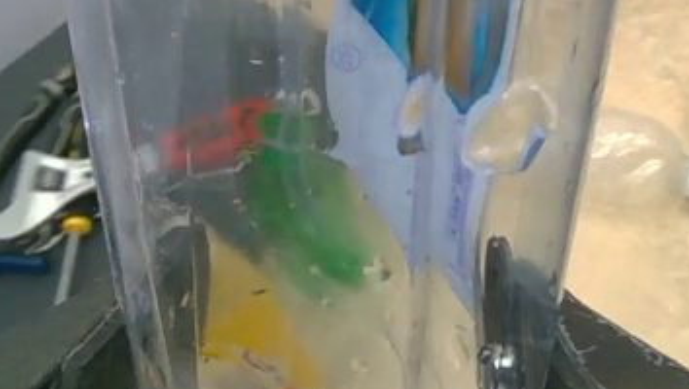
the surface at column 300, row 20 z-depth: 61 mm
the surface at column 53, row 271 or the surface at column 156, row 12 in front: the surface at column 156, row 12
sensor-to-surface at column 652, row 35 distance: 682 mm
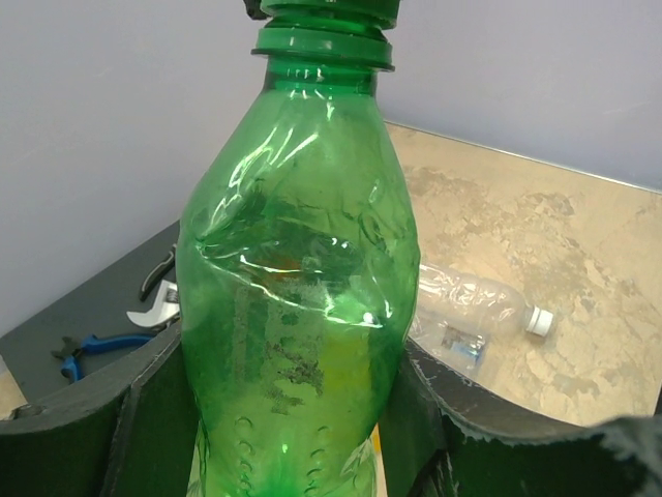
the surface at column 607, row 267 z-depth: 628 mm
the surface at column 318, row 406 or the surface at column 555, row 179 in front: the surface at column 318, row 406
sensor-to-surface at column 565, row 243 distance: 666 mm
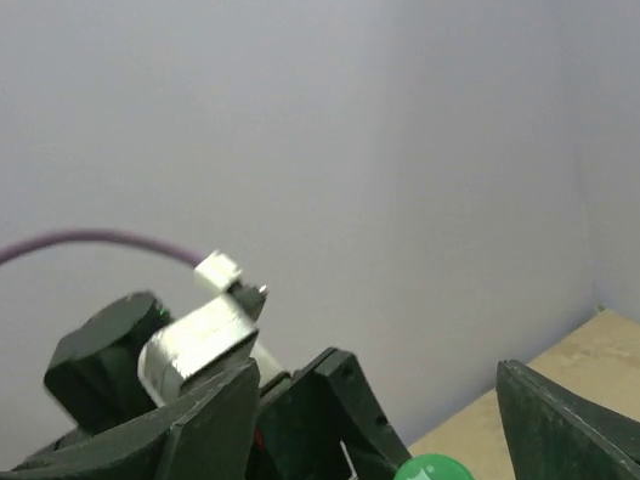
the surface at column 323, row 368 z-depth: 273 mm
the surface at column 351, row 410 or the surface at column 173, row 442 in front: the surface at column 173, row 442
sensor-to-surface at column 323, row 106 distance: 658 mm
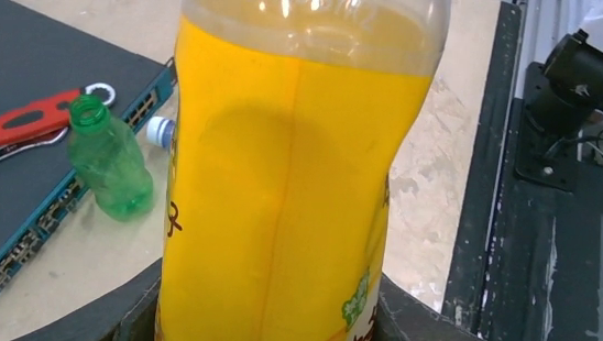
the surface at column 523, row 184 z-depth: 554 mm
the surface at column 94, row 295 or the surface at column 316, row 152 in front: the surface at column 316, row 152
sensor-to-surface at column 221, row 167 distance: 71 mm
